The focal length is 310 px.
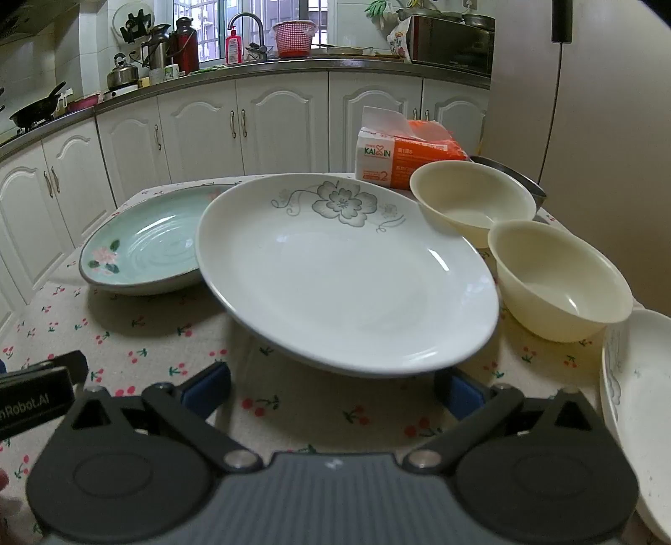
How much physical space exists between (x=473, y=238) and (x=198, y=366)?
0.19 meters

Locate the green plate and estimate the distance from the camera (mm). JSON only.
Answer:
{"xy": [147, 252], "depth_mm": 214}

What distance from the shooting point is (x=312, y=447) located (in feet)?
0.36

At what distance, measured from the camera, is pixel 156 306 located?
170mm

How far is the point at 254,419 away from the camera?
120 mm

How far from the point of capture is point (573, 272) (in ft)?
0.57

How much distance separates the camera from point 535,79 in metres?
0.47

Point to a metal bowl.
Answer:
(516,176)

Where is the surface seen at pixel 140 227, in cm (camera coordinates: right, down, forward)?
(-16.7, -5.8, 22.6)

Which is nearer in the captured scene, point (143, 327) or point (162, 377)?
point (162, 377)

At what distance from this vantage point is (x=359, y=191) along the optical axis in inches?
8.36

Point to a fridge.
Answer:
(587, 126)

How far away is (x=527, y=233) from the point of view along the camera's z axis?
0.18m

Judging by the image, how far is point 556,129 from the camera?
17.69 inches

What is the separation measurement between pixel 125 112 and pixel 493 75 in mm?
1393

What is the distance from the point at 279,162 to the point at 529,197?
1.11m

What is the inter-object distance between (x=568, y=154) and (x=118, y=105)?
1.56 metres

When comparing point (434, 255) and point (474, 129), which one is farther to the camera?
point (474, 129)

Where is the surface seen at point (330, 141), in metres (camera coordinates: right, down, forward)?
(-0.018, -0.594, 1.103)

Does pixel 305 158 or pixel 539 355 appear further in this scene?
pixel 305 158
